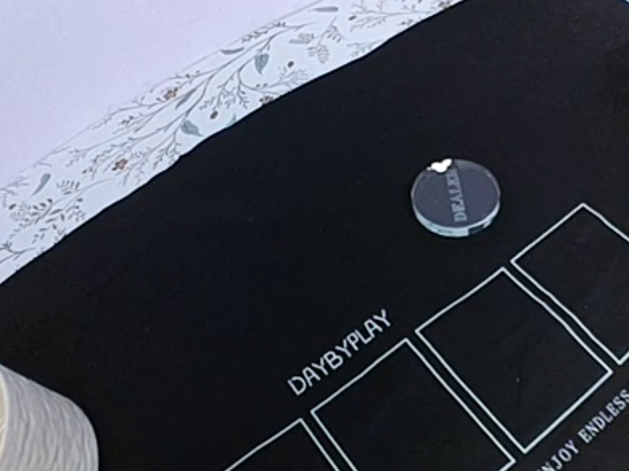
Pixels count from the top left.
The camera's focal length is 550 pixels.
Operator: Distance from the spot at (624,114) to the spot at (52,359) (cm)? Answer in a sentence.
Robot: A straight line from the spot at (52,359) to the spot at (624,114) would be 47.2 centimeters long.
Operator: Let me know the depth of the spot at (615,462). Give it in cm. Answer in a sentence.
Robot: The z-distance from the camera to the spot at (615,462) is 24.1 centimeters.
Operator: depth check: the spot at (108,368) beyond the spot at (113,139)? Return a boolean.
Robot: false
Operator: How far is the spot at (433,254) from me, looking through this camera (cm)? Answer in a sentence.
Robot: Along the camera's viewing axis, the spot at (433,254) is 34.2 centimeters out.
